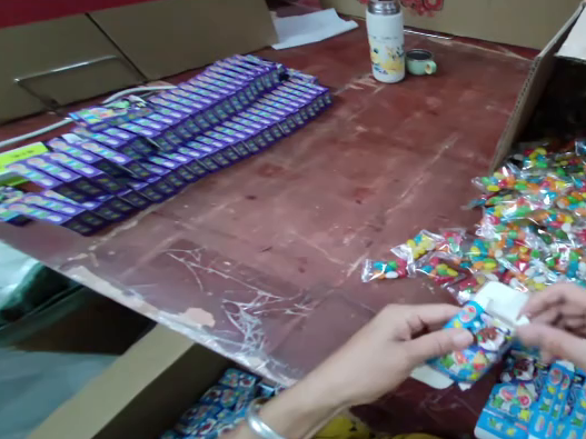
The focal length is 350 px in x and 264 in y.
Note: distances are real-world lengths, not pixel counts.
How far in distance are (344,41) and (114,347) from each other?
3.544 feet

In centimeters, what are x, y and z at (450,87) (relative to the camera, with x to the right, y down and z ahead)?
(30.4, -36.8, 64.6)

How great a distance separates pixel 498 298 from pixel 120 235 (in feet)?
1.675

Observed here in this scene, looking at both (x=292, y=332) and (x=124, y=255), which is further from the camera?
(x=124, y=255)

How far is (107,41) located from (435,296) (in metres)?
0.782

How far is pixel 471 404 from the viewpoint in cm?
34.0

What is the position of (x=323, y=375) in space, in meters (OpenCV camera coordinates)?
(0.025, 0.148, 0.280)

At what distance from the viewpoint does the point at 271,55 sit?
822 mm

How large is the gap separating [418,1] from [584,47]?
0.730 m

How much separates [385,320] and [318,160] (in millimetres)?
395

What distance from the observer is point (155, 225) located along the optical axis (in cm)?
60.0

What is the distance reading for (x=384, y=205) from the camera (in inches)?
20.16

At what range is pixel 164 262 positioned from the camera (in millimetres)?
556

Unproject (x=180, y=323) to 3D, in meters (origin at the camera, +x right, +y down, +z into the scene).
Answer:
(-0.108, 0.151, 0.495)

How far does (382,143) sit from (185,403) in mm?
959

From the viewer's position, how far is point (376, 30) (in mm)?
582

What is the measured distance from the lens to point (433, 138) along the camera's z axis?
576 mm

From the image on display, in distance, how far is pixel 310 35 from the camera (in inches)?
33.16

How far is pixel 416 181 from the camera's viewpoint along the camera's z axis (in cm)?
51.9
